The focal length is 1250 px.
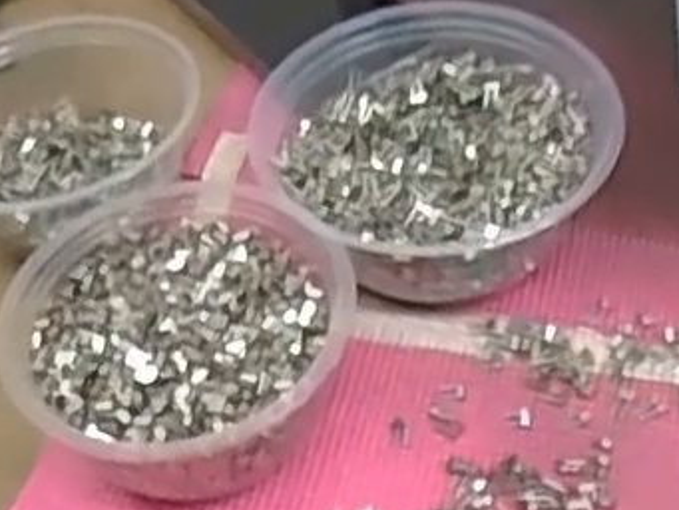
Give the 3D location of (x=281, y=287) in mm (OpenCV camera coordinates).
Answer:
(-20, 11, 435)

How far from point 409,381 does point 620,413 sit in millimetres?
77

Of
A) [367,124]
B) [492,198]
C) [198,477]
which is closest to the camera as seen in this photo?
[198,477]

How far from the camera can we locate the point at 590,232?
49.0 centimetres

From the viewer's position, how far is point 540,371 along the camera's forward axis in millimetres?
455

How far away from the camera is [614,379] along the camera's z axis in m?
0.449

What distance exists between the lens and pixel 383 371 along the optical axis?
0.467 m

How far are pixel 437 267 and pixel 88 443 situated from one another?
137 millimetres

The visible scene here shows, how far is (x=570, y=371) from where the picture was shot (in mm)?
453

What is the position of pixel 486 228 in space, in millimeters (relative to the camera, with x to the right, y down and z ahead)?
(52, -10, 443)

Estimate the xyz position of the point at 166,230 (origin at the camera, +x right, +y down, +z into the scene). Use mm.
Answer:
(-62, -9, 456)

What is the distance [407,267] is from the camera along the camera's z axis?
1.495 feet

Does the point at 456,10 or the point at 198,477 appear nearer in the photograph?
the point at 198,477

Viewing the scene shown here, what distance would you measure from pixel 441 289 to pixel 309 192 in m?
0.060

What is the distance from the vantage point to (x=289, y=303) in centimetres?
43.0

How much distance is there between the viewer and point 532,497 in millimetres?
419

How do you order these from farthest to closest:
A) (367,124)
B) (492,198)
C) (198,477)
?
1. (367,124)
2. (492,198)
3. (198,477)

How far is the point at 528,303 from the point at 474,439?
0.063 meters

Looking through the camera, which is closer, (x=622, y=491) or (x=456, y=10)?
(x=622, y=491)

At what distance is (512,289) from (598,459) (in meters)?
0.079

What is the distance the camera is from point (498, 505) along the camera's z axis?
419 mm

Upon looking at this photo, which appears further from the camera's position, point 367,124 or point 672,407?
point 367,124

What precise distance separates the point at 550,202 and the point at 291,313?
0.101m
